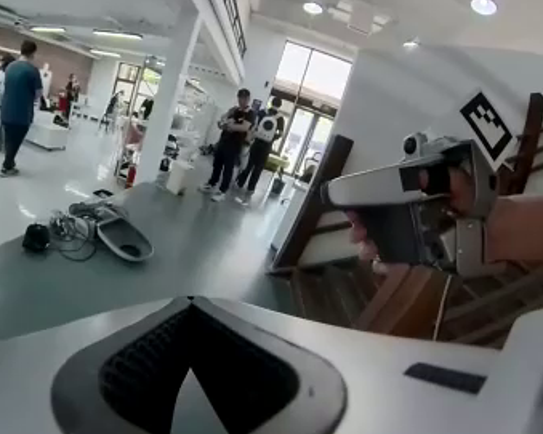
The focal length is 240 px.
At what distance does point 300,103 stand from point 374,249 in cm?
824.2

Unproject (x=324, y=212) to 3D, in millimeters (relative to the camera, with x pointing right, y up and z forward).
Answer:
(443, 36, 2127)

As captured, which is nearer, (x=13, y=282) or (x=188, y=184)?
(x=13, y=282)

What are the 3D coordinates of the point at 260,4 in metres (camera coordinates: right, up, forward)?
(0.136, 6.583, 6.043)

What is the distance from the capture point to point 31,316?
0.77 m

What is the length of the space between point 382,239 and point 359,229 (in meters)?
0.02

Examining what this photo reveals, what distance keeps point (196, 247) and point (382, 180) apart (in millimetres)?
2079

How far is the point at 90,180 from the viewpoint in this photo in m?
2.85

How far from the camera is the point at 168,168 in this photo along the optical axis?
144.28 inches

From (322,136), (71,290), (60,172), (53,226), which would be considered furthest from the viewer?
(322,136)

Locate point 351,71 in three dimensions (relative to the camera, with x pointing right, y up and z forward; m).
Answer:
(0.735, 1.167, 1.875)

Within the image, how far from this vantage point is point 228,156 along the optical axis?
351.9 cm

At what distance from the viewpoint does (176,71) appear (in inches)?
99.80

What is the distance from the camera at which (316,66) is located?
7.34m

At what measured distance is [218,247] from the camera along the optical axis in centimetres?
229.5

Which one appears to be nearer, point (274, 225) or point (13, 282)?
point (13, 282)

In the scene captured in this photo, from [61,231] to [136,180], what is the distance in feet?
5.93

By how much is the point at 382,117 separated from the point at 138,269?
2.21 m

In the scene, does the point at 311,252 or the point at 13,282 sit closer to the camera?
the point at 13,282

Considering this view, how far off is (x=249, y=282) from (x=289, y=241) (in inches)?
19.72

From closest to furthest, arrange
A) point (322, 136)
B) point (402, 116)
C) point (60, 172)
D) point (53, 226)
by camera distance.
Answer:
point (53, 226), point (402, 116), point (60, 172), point (322, 136)

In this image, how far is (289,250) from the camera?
2216mm

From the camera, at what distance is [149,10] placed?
281.6 centimetres
